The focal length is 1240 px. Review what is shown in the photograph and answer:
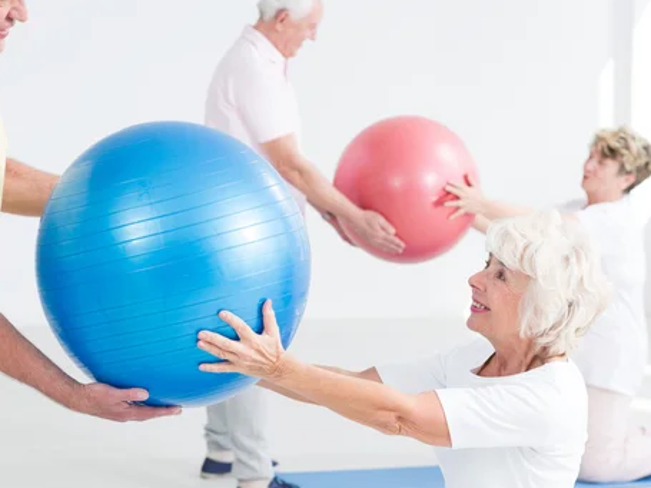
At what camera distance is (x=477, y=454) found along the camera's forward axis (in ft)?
7.09

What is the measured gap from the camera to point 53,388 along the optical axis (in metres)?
2.01

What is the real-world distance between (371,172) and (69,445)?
5.09 ft

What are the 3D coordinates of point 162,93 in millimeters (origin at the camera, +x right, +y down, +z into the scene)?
(-895, -824, 6803)

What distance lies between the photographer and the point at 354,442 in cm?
435

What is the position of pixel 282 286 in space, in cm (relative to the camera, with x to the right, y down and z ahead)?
(-7, 7, 201)

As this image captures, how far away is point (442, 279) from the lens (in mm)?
7075

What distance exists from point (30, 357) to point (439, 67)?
528 centimetres

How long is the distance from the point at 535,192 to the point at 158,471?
3.68 m

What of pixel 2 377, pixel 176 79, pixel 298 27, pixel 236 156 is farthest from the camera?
pixel 176 79

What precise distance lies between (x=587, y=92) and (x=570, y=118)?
181 mm

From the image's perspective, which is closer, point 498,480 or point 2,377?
point 498,480

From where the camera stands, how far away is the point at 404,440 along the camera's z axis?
4.37 m

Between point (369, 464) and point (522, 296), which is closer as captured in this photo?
point (522, 296)

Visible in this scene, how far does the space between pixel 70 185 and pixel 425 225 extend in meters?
1.81

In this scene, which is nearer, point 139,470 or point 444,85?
point 139,470

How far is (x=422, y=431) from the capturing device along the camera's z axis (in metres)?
2.05

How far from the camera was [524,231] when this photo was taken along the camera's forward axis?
2.17 metres

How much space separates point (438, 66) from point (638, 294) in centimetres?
328

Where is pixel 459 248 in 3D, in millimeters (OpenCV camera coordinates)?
(766, 25, 7070)

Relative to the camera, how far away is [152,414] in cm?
208

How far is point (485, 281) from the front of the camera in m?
2.20

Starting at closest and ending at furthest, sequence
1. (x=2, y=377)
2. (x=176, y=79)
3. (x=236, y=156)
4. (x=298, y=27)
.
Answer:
(x=236, y=156) < (x=298, y=27) < (x=2, y=377) < (x=176, y=79)
